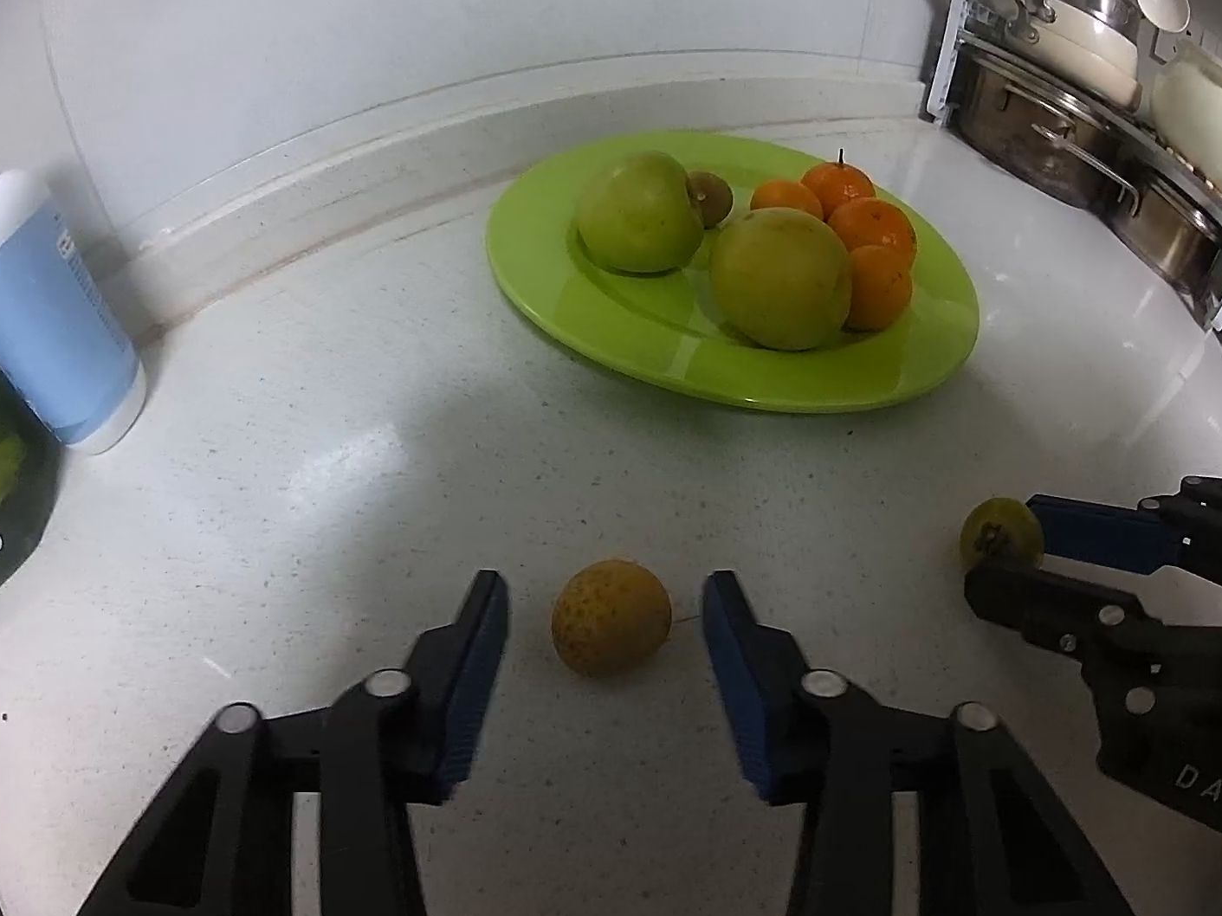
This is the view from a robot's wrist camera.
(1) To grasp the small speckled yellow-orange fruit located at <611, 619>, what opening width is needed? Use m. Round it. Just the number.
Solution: 0.03
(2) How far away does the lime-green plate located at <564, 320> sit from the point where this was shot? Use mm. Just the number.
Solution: 173
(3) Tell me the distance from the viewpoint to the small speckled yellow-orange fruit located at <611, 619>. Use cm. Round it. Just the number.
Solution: 11
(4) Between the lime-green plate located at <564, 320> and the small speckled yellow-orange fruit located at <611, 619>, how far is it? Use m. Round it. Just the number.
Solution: 0.10
